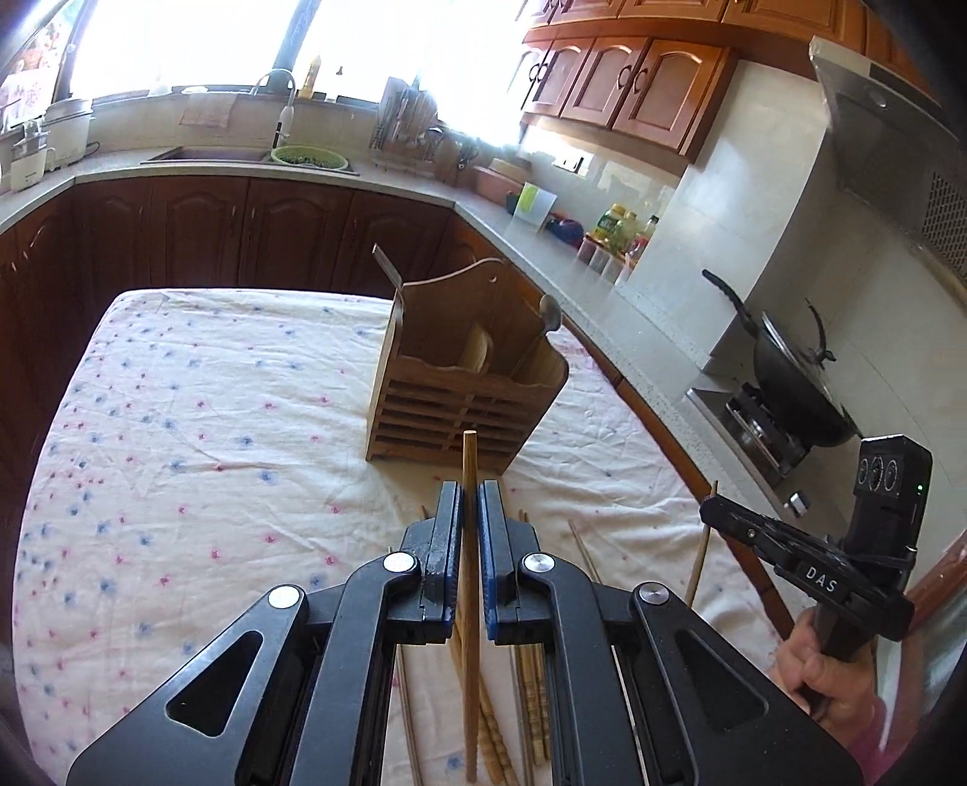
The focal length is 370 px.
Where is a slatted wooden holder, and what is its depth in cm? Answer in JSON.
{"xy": [424, 402], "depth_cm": 29.5}
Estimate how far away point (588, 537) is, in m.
0.346
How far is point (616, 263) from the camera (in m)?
1.027
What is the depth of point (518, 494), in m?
0.361
